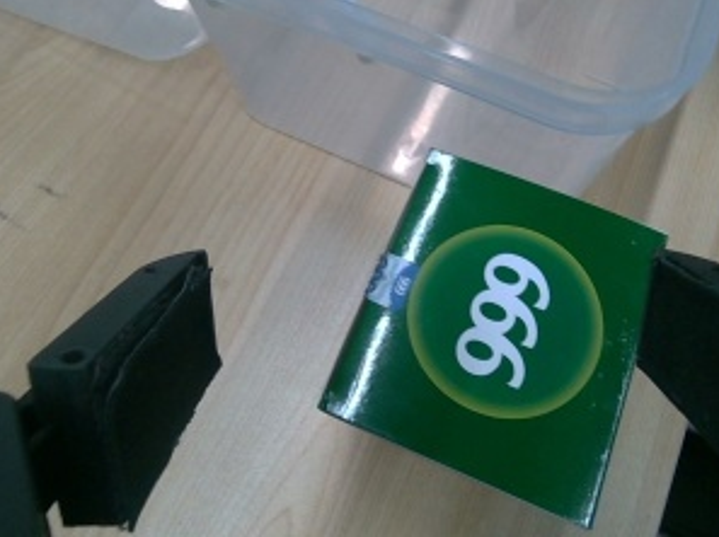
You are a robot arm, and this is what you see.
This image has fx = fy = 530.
- camera depth of the green box: 13.9 centimeters
- the green box aperture needed: 7.4 centimeters
